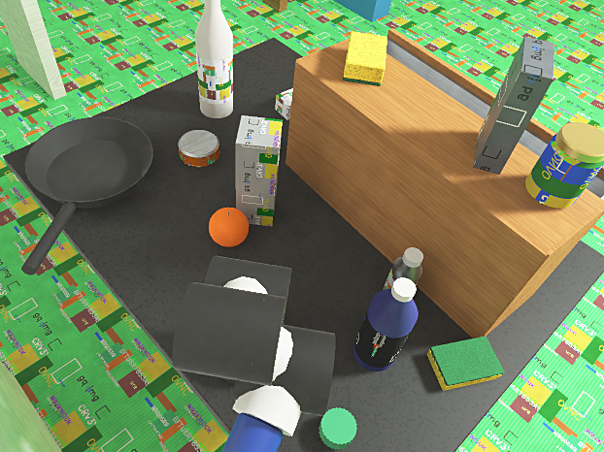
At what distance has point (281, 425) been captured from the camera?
565mm

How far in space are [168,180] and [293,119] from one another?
11.06 inches

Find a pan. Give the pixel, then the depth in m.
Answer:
[84, 170], 1.016 m

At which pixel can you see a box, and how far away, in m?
(515, 104), 0.674 m

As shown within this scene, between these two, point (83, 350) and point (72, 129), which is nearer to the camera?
point (72, 129)

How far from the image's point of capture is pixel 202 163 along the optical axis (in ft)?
3.432

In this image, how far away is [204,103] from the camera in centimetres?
113.7

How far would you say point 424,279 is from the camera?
0.896 m

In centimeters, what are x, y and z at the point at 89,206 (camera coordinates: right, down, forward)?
(-39.9, -3.8, 94.5)

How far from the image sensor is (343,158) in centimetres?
92.0

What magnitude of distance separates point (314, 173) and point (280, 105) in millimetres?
245

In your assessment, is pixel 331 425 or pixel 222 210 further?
pixel 222 210

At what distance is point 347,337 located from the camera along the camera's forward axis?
844 mm

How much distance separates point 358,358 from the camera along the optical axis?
2.656 ft

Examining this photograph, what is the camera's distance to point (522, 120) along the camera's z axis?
687 mm

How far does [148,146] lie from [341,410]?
63.6 cm

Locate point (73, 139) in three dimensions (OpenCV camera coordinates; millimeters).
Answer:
(-478, -182, 1053)

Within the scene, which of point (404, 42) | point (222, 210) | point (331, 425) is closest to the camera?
point (331, 425)

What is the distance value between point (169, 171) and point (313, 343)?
58.7 cm

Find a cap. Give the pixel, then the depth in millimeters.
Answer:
(337, 428), 723 millimeters

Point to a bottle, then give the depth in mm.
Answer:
(214,54), 1035 mm
